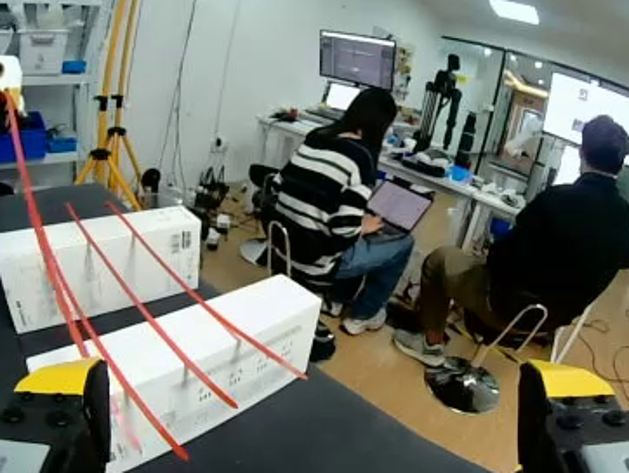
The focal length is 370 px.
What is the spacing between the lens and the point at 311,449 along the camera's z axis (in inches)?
12.49

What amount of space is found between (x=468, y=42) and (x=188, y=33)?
4.605m

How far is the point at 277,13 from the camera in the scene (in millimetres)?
2848

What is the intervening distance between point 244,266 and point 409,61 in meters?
4.129

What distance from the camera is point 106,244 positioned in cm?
38.5

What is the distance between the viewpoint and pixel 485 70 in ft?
15.950

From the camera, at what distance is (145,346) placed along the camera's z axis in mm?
257

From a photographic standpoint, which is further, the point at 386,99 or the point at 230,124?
the point at 230,124

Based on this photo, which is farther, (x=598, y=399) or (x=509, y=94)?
(x=509, y=94)

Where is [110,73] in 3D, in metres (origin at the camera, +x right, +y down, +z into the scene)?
(-1.083, -0.835, 1.574)

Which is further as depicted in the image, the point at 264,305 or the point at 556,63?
the point at 556,63

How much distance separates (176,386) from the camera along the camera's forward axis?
0.253m

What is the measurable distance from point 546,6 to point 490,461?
424.2 centimetres

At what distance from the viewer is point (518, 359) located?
5.524 ft

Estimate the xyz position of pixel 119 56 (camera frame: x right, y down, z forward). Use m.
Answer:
(-1.303, -1.164, 1.959)

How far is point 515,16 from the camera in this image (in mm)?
3539

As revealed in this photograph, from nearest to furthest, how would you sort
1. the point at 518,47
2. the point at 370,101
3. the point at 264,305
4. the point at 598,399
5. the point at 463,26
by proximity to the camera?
1. the point at 598,399
2. the point at 264,305
3. the point at 370,101
4. the point at 518,47
5. the point at 463,26

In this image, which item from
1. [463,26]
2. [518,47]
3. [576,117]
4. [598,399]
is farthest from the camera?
[463,26]

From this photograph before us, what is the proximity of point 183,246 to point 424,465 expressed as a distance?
0.398 m

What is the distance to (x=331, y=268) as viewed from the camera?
1.257 metres

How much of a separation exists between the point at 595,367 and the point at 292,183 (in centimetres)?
207.0

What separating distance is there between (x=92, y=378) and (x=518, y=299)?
1.252 m

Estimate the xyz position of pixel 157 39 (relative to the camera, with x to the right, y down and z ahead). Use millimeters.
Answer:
(-1134, -1389, 2169)
